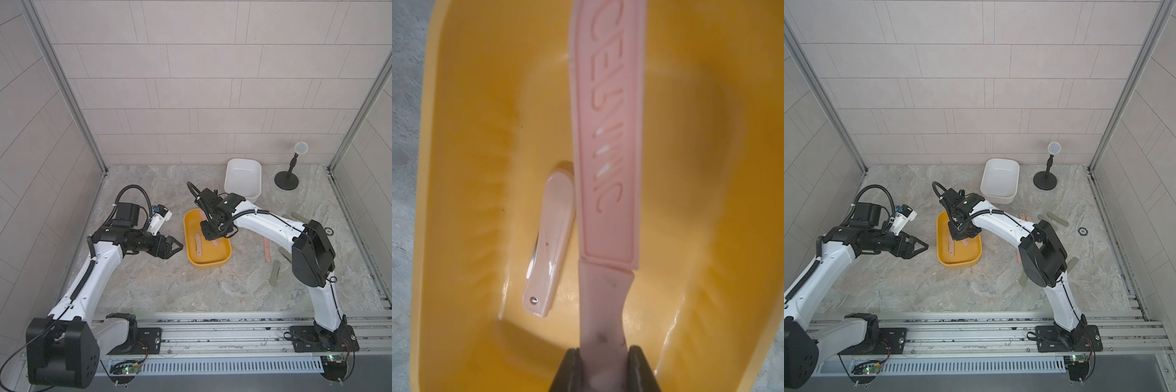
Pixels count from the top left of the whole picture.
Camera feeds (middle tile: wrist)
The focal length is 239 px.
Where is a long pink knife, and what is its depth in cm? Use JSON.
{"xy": [607, 143], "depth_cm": 6.7}
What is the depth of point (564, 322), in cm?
18.7
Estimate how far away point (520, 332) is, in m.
0.196
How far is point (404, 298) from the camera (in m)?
0.207
